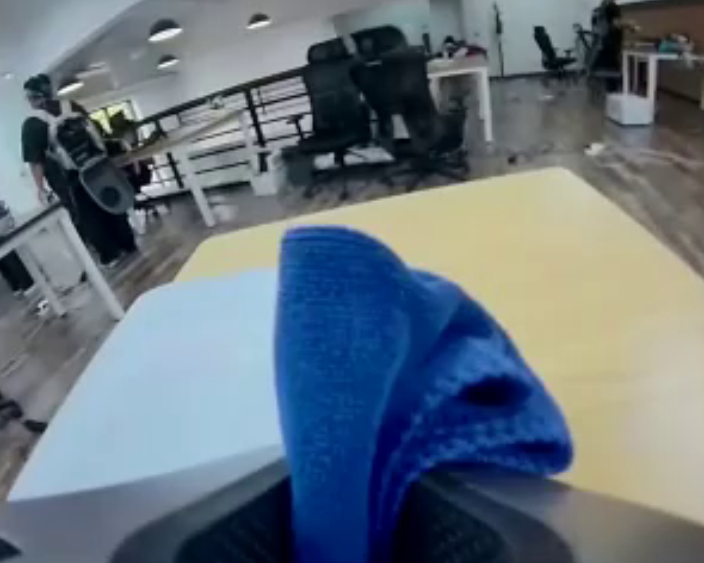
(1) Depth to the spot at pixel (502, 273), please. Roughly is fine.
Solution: That's 0.3 m.
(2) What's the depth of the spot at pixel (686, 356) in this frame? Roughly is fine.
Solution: The spot at pixel (686, 356) sits about 0.2 m away.
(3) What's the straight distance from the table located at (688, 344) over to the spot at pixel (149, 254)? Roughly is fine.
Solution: 3.2 m or so.
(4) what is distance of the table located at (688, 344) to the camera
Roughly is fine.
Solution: Its depth is about 0.2 m.
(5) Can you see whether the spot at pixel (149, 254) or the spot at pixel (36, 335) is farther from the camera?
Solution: Probably the spot at pixel (149, 254).
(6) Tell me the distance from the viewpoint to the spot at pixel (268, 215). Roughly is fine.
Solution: Its depth is about 2.7 m.
